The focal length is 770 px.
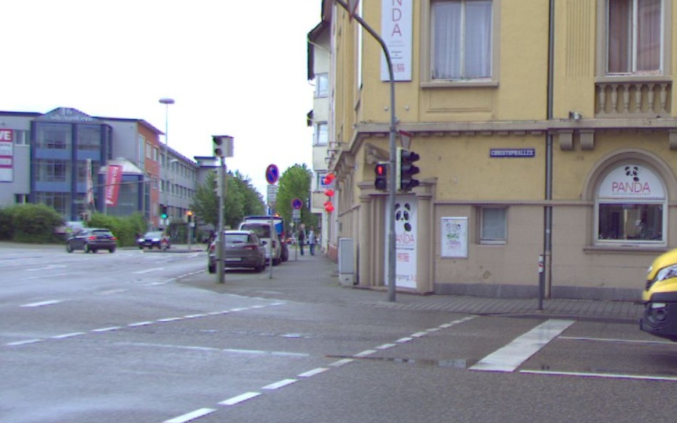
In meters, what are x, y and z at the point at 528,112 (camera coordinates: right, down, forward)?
(4.16, -2.11, 16.64)

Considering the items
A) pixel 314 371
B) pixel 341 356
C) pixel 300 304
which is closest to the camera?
pixel 314 371

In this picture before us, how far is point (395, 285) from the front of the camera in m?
18.6

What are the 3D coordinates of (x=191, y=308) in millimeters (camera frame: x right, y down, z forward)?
(-2537, 1672, 14531)

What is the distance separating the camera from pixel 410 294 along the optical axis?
1699 cm

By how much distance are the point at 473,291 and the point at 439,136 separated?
346cm

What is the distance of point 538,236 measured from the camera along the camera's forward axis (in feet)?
54.4

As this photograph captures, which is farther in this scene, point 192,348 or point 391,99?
point 391,99

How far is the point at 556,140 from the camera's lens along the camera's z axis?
1621 cm

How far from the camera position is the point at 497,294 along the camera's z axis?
658 inches

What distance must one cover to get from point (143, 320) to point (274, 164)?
1144 cm

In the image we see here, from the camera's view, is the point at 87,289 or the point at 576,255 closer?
the point at 576,255

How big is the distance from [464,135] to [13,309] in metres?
9.24

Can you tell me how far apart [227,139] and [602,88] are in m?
10.3

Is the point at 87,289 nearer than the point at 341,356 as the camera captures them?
No

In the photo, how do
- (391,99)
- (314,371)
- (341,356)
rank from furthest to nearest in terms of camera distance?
(391,99)
(341,356)
(314,371)

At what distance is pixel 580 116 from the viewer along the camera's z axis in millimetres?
15925

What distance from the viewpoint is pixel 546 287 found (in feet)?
54.4

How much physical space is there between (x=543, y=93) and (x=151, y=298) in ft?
29.7

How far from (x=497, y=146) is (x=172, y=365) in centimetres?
1016

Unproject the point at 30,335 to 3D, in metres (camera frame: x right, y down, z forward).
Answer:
(-3.87, 1.55, 10.94)

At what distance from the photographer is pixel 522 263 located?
1667 cm

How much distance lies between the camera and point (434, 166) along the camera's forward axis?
689 inches
